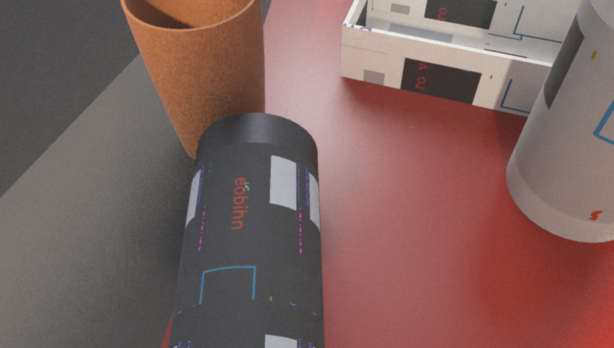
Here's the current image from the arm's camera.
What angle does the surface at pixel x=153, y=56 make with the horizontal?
87°

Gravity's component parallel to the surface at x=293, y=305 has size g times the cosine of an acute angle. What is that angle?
50°

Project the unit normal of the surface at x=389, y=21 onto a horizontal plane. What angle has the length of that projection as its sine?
0°

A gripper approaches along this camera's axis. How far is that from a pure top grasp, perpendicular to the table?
37°

